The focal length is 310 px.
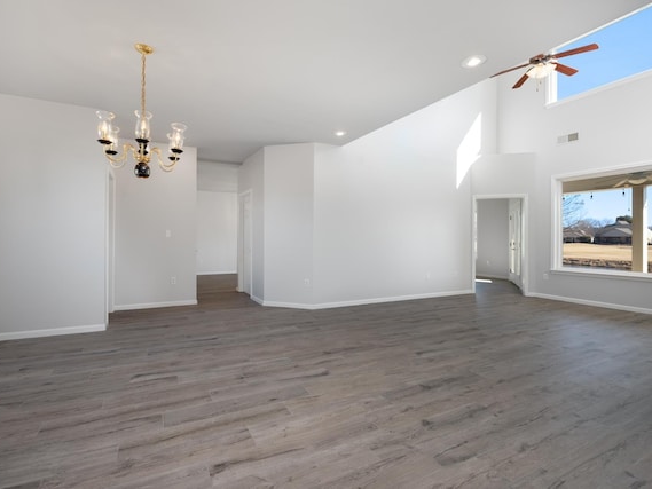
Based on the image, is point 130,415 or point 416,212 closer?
point 130,415

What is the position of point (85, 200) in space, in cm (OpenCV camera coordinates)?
(-310, -56, 388)

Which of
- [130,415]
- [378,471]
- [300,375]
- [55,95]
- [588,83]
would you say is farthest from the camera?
[588,83]

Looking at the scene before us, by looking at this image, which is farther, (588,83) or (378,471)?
(588,83)

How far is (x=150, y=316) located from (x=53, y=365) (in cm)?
193

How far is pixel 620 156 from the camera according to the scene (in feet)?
18.4

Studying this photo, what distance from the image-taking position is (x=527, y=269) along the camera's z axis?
692 centimetres

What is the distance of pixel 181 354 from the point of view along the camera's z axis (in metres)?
3.25

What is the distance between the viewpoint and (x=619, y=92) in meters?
5.61

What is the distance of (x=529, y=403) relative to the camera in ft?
7.77

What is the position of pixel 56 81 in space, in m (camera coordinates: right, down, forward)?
(-2.88, -1.74, 3.21)

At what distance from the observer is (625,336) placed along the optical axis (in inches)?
161

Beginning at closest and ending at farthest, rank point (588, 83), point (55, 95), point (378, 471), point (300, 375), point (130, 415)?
point (378, 471)
point (130, 415)
point (300, 375)
point (55, 95)
point (588, 83)

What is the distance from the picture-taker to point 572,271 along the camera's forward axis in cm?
627

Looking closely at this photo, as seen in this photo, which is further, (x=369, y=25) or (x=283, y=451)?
(x=369, y=25)

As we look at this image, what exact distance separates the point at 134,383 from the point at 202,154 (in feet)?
15.3

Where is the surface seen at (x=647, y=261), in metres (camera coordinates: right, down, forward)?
(5.47, 0.29, 5.57)

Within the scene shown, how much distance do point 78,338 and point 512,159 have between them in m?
8.39

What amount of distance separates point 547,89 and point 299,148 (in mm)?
5469

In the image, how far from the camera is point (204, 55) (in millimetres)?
2745

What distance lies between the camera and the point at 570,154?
6325mm

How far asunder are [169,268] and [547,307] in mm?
6839

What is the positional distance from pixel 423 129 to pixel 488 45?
4.17 m
